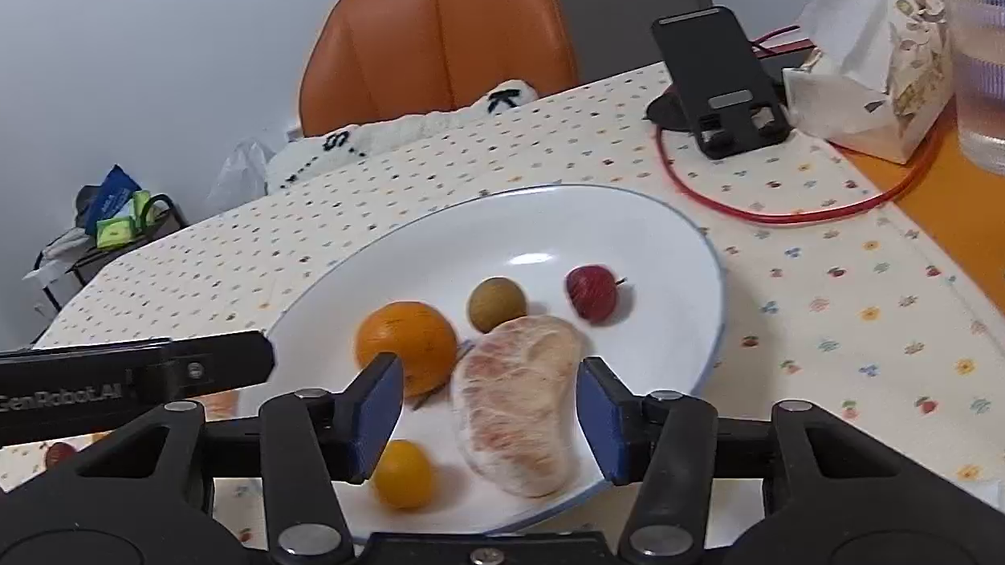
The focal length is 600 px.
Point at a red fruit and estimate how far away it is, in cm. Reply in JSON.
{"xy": [592, 286], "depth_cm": 25.0}
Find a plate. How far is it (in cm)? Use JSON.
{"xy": [530, 235], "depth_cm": 30.4}
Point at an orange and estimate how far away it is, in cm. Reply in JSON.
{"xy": [404, 474], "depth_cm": 19.6}
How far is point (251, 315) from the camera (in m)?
0.38
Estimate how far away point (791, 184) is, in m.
0.30
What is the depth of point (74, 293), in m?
1.95
